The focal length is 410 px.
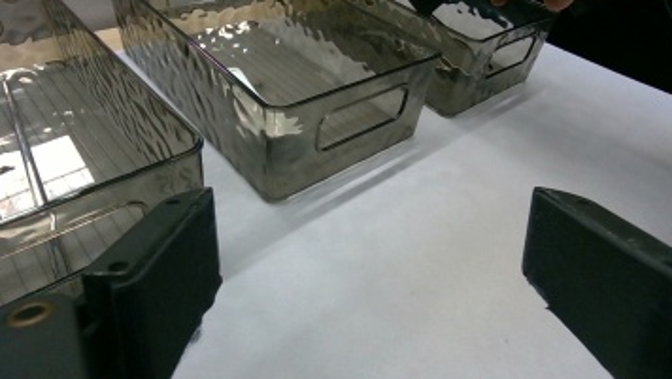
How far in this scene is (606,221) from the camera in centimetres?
7.9

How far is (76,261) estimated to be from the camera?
0.221 m

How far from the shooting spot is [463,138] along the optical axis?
0.357 meters

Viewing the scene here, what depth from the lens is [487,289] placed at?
0.246m

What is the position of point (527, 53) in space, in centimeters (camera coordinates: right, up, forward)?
(19.4, 13.8, 40.9)

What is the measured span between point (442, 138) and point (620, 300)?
0.291 metres

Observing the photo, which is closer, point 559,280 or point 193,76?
point 559,280

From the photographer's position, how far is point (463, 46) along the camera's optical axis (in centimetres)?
33.2

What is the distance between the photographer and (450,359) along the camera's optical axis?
21.2 cm

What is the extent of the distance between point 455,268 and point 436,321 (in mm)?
40

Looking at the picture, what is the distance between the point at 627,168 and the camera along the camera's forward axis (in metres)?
0.354

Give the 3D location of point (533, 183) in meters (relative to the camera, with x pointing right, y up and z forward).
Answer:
(0.157, 0.005, 0.324)

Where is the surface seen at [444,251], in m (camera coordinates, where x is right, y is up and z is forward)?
(0.070, -0.040, 0.262)

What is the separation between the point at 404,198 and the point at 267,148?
10.8 centimetres

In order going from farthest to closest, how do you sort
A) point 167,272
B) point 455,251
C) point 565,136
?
1. point 565,136
2. point 455,251
3. point 167,272

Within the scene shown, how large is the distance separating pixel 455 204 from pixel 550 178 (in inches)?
3.86

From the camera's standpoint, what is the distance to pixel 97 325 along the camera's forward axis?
0.212ft

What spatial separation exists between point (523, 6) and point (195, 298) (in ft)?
1.517

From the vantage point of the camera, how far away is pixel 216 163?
296 millimetres

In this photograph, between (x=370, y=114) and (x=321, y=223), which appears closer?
(x=321, y=223)

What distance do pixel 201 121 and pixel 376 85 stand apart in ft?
0.443

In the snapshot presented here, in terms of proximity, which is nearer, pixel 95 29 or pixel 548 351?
pixel 548 351

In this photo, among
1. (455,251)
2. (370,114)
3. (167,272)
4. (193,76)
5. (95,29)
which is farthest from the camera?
(95,29)
